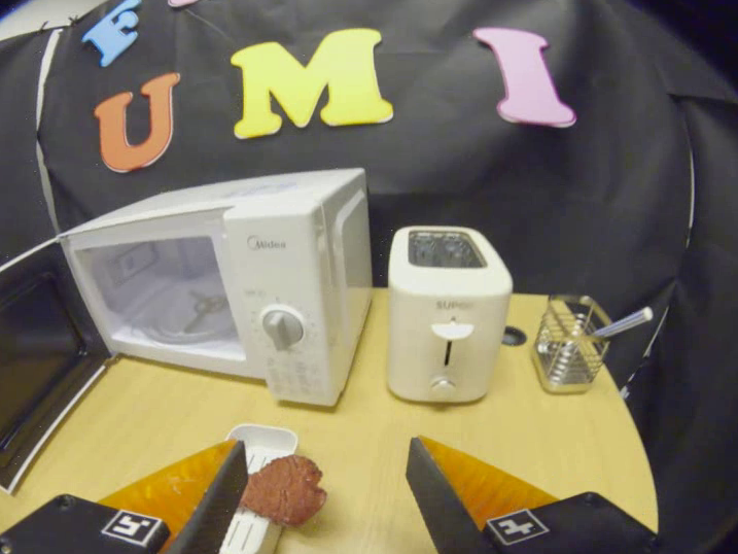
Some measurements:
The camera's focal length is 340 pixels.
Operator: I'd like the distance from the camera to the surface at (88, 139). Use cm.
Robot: Roughly 54.6 centimeters.
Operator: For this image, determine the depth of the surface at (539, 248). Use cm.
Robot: Roughly 65.3 centimeters.
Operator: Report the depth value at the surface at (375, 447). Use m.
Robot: Roughly 0.309 meters.
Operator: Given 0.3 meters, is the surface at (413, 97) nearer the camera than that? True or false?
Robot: False.
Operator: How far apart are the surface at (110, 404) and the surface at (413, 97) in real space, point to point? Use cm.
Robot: Roughly 79.4 centimeters.
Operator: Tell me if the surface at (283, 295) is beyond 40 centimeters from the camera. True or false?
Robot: False.
